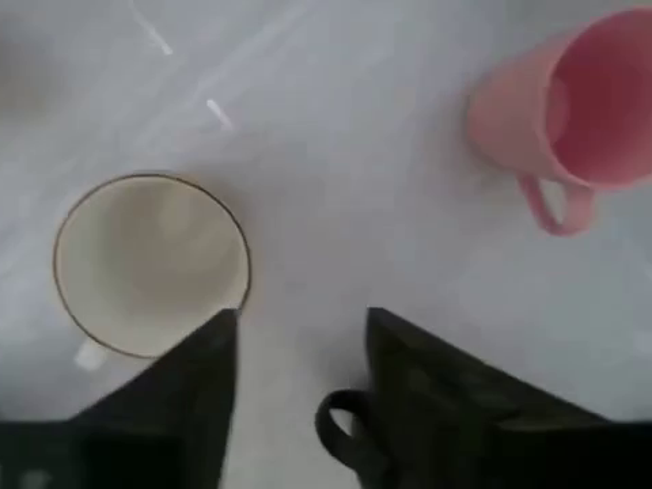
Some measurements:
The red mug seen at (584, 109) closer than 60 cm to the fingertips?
yes
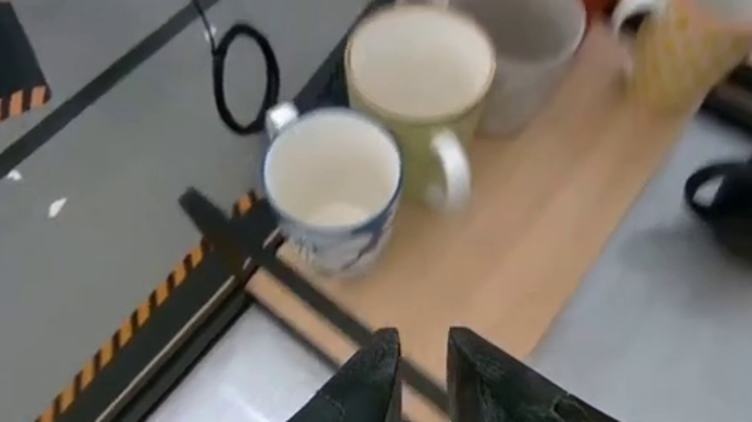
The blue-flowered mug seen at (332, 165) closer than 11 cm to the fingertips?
no
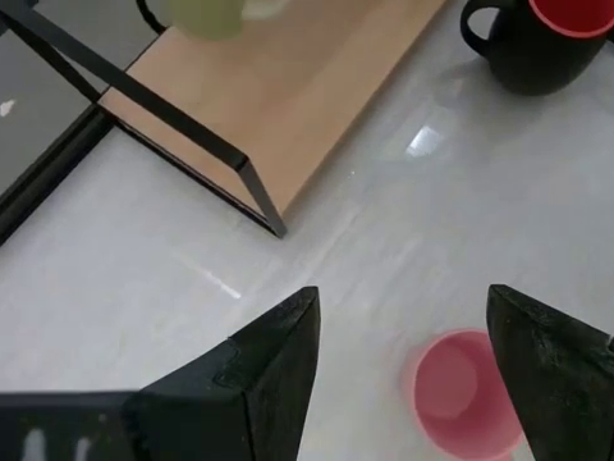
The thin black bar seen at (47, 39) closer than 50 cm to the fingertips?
yes
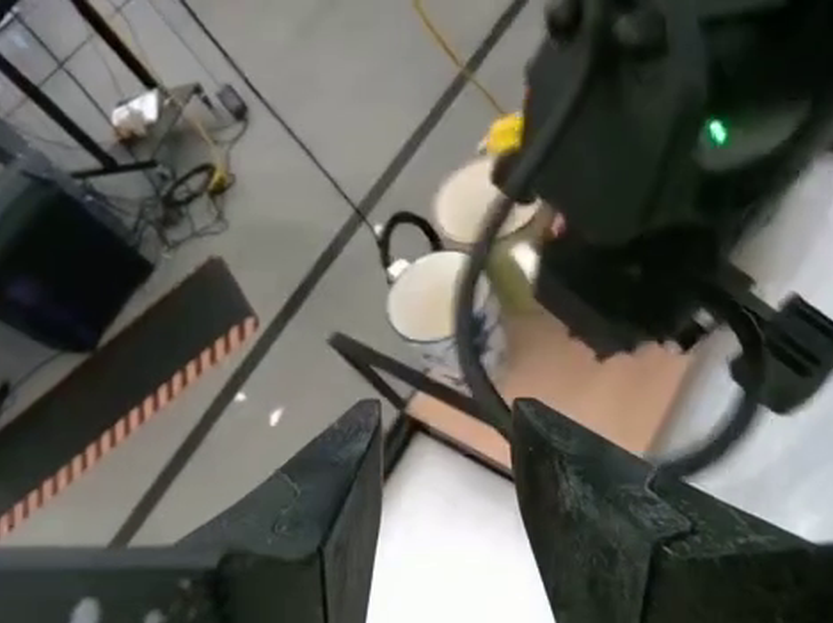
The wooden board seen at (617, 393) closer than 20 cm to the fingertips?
no
